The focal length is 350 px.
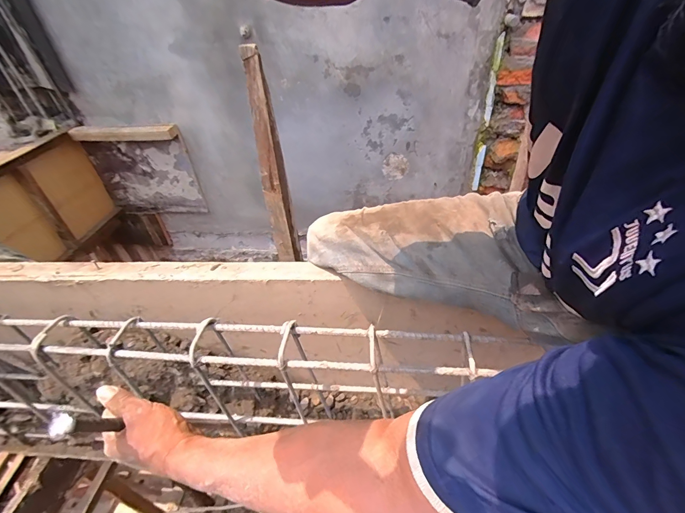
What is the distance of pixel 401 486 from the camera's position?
0.750 feet

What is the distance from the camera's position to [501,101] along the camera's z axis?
45.97 inches

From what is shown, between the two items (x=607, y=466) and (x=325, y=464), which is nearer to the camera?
(x=607, y=466)

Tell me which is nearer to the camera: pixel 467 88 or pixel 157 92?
pixel 467 88

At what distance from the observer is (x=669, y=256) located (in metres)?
0.143

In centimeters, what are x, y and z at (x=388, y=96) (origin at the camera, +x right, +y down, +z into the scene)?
(15.7, -55.0, 119.7)

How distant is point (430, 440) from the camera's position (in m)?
0.204

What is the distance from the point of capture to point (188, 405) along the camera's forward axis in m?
0.706

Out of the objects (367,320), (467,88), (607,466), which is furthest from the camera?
(467,88)

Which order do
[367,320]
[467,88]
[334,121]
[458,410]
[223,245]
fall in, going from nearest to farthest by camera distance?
[458,410]
[367,320]
[467,88]
[334,121]
[223,245]

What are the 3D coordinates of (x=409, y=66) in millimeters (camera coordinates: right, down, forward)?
(217, -614, 1127)

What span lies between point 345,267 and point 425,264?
13.9 cm

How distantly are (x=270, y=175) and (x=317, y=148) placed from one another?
2.058 feet

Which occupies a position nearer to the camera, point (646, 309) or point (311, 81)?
point (646, 309)

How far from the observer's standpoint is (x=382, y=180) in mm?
1411

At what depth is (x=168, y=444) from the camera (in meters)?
0.350

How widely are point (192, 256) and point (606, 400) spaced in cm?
189.7

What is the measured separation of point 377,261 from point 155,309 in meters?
0.454

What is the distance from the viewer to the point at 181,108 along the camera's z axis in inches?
48.89

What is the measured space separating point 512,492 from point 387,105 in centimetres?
123.8

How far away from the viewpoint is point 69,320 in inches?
24.31

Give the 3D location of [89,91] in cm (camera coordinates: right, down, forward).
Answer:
(-94.5, -61.8, 130.9)

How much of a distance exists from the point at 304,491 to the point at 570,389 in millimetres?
206
